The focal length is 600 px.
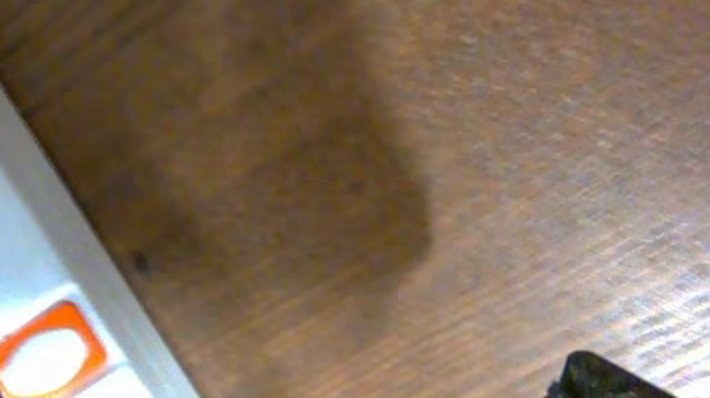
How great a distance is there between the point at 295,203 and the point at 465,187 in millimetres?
37

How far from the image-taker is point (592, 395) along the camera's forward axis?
9.1 cm

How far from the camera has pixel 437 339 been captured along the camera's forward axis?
138 millimetres

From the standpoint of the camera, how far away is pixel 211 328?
0.458ft

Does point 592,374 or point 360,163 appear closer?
point 592,374

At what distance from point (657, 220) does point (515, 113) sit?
36 millimetres

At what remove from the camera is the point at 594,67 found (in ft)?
0.41

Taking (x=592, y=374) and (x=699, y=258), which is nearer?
(x=592, y=374)

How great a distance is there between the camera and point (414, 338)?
0.14 m

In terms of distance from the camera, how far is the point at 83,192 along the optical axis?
0.440 ft

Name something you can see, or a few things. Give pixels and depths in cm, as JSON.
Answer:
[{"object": "glowing orange switch", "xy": [47, 352], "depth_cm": 11.5}]

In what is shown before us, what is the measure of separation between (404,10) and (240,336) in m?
0.08

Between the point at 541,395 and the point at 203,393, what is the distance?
7.6cm

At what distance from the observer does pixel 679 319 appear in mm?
135

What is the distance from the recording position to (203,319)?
0.457 feet

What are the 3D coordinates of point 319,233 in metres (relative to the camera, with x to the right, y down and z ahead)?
(-0.008, 0.007, 0.135)

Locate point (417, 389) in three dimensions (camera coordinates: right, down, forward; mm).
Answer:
(13, 43, 141)
